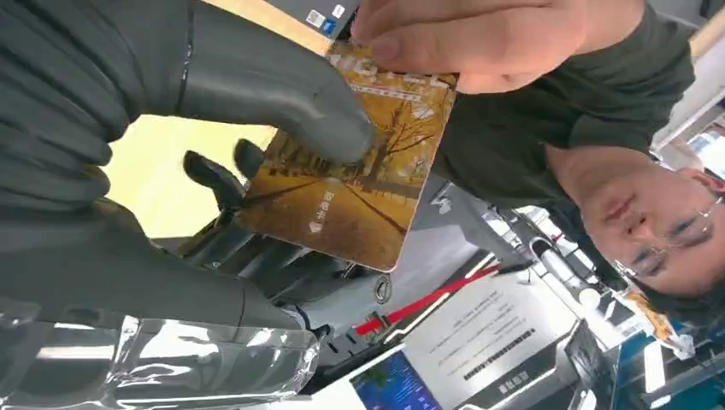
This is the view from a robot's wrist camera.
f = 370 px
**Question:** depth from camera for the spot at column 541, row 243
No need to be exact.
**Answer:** 160 cm.

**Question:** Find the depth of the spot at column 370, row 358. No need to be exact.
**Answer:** 139 cm.

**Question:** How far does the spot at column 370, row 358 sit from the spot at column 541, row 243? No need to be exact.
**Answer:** 88 cm.

